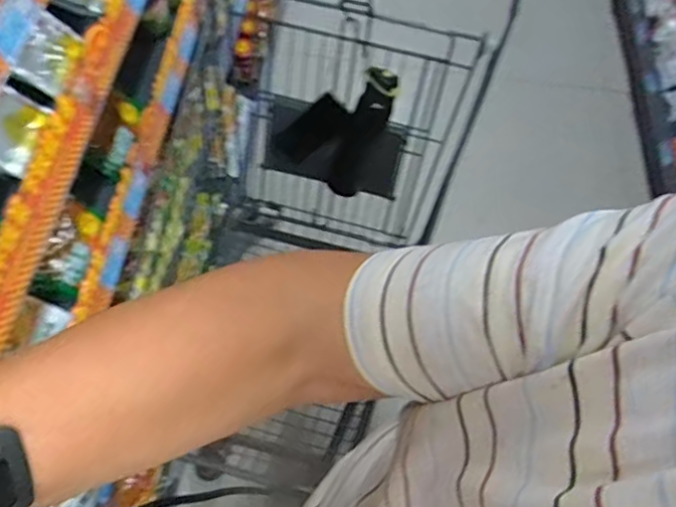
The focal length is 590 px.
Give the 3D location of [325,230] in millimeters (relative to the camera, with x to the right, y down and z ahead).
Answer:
(-27, -49, 1261)

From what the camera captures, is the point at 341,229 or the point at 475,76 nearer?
the point at 475,76

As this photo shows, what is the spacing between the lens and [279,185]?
47.07 inches

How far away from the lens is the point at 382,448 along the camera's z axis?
0.43m

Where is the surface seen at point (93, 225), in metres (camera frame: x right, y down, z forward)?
(-0.362, -0.041, 0.865)

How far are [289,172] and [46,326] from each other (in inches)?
21.48

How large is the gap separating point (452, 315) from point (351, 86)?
0.83 meters

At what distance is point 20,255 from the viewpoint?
0.63 metres

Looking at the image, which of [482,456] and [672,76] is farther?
[672,76]

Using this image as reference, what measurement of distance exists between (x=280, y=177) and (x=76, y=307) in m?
0.49

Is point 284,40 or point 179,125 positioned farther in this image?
point 179,125

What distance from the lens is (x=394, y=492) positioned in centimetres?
28.5

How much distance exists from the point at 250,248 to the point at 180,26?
0.45 meters

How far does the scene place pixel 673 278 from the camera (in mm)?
207

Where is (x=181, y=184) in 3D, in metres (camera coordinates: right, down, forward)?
(-0.368, -0.162, 1.376)

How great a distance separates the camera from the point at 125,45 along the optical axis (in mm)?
839

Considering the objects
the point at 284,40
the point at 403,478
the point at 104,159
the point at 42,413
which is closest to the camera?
the point at 42,413

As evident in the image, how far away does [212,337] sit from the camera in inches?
10.78

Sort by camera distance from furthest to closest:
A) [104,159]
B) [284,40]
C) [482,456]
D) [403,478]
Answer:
[284,40]
[104,159]
[403,478]
[482,456]

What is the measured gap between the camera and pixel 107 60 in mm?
797

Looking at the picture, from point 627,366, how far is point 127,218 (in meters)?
0.85

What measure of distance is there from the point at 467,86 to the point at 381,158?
0.686ft

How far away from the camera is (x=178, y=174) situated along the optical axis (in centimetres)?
135.6
